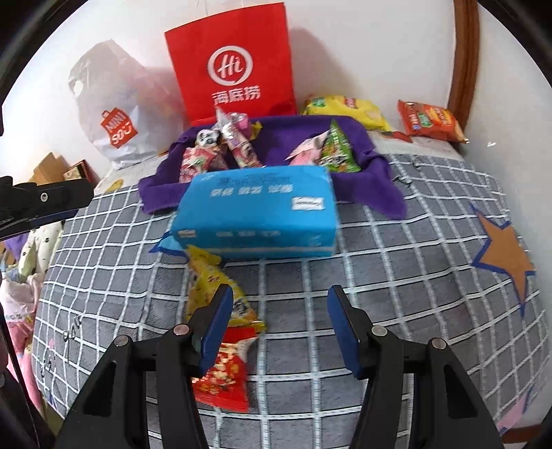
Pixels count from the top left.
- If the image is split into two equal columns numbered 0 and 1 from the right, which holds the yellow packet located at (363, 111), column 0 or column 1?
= column 0
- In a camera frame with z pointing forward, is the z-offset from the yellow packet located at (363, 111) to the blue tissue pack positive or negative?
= negative
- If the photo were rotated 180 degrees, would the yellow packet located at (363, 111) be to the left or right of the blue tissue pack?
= left
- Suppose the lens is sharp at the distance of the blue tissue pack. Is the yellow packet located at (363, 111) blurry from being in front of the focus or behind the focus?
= behind the focus
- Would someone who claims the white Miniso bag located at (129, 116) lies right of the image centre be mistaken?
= yes
